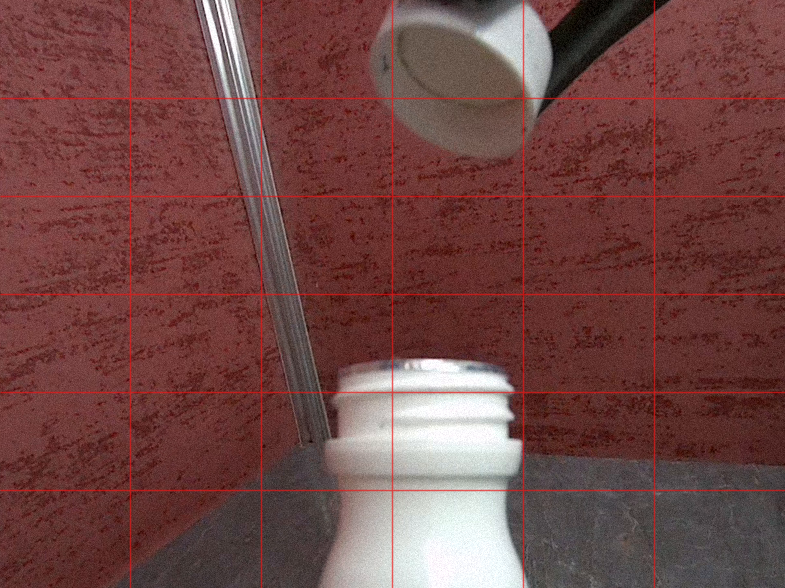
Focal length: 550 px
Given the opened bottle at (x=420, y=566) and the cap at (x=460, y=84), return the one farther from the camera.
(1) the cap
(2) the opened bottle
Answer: (1)
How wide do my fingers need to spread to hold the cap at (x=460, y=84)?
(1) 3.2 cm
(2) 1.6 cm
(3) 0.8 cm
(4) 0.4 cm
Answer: (1)
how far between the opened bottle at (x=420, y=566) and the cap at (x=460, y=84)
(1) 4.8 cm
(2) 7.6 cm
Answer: (2)
